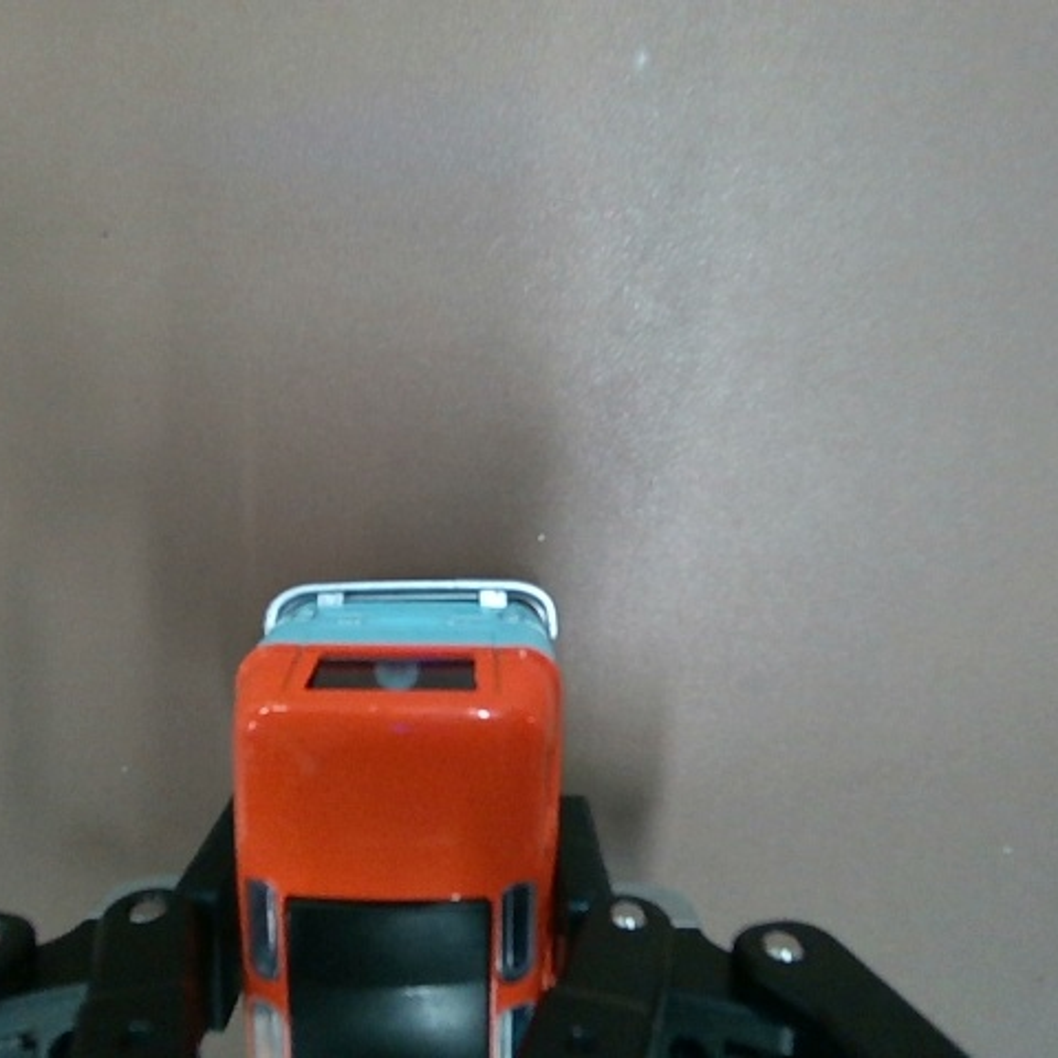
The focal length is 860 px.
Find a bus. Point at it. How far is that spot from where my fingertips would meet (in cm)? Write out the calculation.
Where the fingertips would meet: at (416, 843), depth ≈ 16.4 cm
Bus: at (395, 715), depth ≈ 11.5 cm
Forward = object depth - fingertip depth = 11.5 - 16.4 = -4.9 cm
Right of the fingertips ≈ 0.0 cm
Down from the fingertips ≈ -3.5 cm
Straight-line distance = sqrt(forward^2 + right^2 + down^2) = sqrt((-4.9)^2 + 0.0^2 + (-3.5)^2) = 6.0 cm
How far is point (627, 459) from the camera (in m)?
0.162
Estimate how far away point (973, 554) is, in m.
0.164
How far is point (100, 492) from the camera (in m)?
0.162
